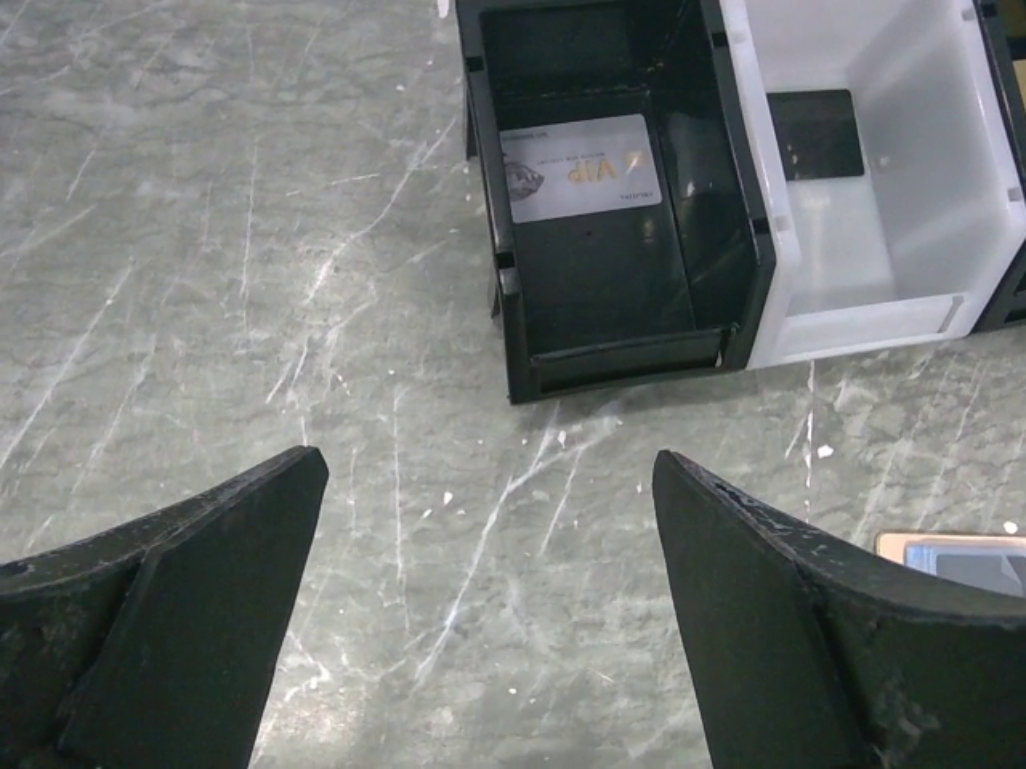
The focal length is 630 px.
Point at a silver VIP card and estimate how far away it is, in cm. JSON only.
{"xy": [589, 167], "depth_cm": 34.7}
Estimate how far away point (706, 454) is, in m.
0.34
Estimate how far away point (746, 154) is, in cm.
27.4
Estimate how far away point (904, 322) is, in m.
0.31
